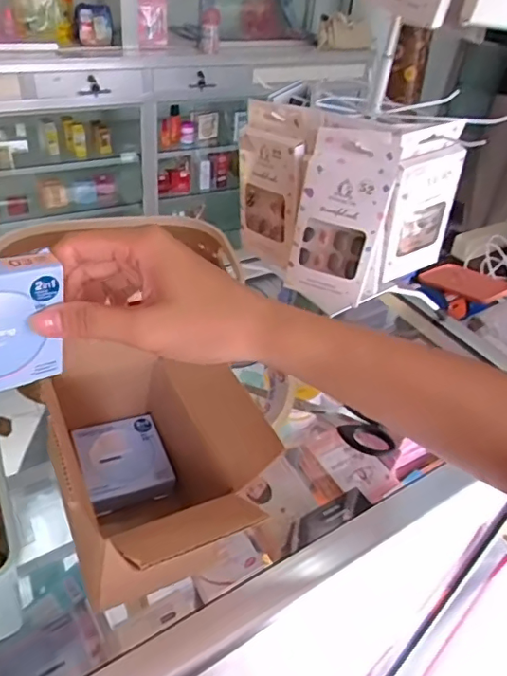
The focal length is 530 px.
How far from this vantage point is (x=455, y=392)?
300mm

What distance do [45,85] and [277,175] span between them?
1.37 metres

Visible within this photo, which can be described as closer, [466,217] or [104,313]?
[104,313]

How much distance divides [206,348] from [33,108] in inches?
62.88

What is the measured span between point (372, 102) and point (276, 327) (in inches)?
12.17

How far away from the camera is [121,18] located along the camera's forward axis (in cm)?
161.0

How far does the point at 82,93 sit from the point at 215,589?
1.48 m

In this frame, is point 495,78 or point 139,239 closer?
point 139,239

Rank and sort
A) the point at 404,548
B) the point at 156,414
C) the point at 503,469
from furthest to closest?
the point at 404,548 > the point at 156,414 > the point at 503,469

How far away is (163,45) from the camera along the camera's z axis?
172.7cm

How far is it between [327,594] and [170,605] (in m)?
0.83

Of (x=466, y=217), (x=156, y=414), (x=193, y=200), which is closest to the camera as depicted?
(x=156, y=414)

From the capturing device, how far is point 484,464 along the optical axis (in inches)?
12.07

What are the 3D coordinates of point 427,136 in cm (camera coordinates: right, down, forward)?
(14.3, -16.7, 42.8)

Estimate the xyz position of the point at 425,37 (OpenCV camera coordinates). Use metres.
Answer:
(0.747, -1.304, 2.225)

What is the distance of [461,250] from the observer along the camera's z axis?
1.20m

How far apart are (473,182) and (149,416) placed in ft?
7.94

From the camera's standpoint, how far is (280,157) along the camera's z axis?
432 mm

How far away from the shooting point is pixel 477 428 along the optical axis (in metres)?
0.30

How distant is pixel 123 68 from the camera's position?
154.0 centimetres

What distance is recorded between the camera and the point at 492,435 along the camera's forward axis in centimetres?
29.7

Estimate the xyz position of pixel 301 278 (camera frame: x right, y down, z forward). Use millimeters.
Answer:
(43, -54, 467)

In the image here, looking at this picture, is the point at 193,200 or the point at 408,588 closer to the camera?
the point at 408,588
